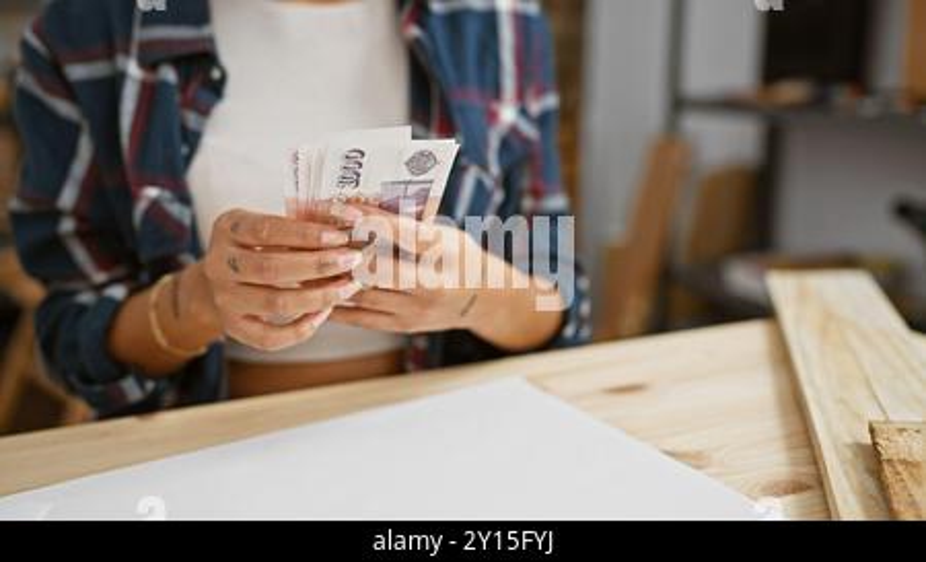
For my lab report, what is the width of the gold bracelet near (x=157, y=324)?
A. 6 centimetres
B. 10 centimetres
A.

please estimate depth for the gold bracelet near (x=157, y=324)
A. 114 centimetres
B. 59 centimetres
A.

